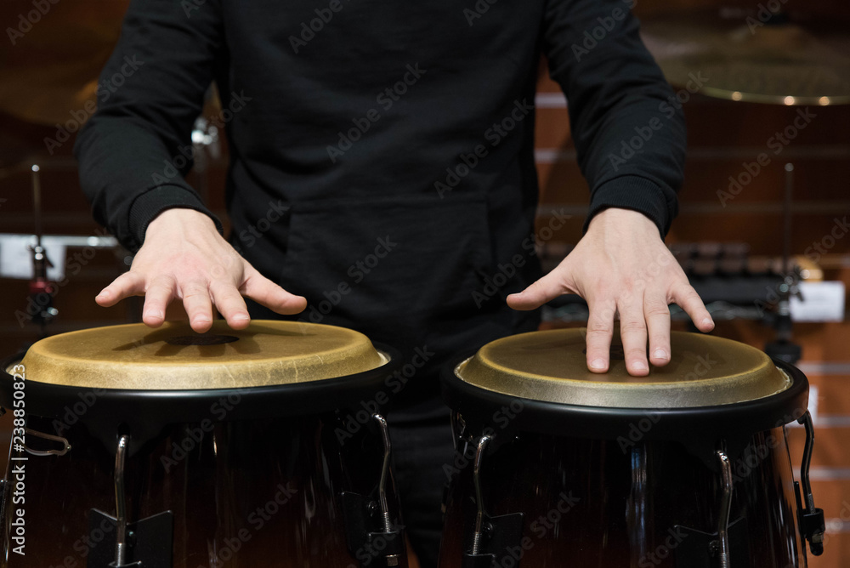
dist the drum rim @ <624, 416> to the metal tuning lug @ <809, 509>?

248 mm

Longest visible extent of the drum rim @ <624, 416>?

281 mm

How long is the drum head @ <620, 398>, measured along its longest visible side?

295 mm

